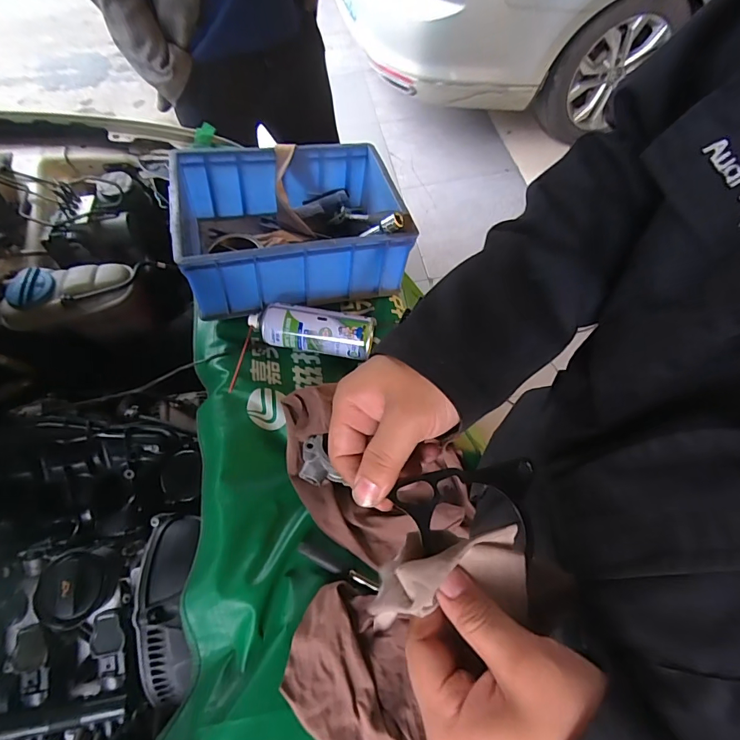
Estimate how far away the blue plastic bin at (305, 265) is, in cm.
71.0
